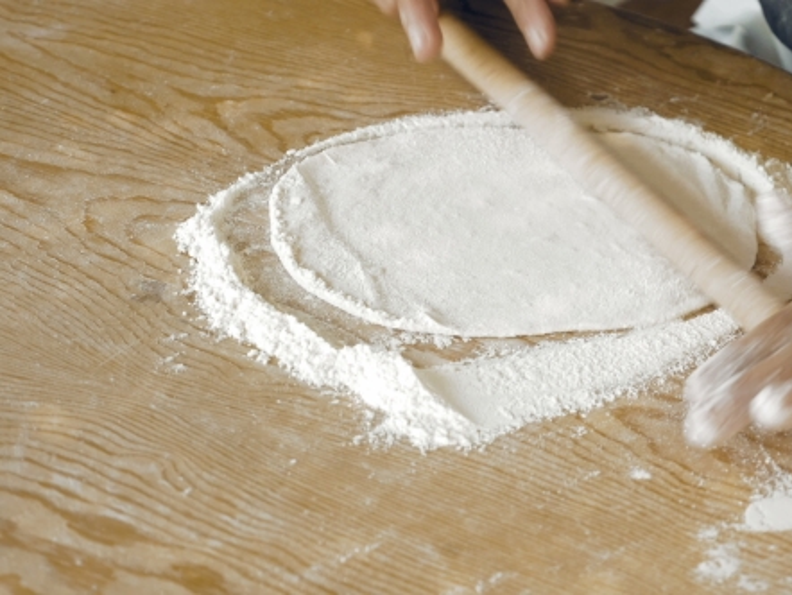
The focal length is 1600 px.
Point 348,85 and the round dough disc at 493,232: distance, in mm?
194 mm
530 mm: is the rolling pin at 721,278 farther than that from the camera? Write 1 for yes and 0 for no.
1
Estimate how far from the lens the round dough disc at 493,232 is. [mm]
961 mm
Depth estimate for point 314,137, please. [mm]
1044 mm
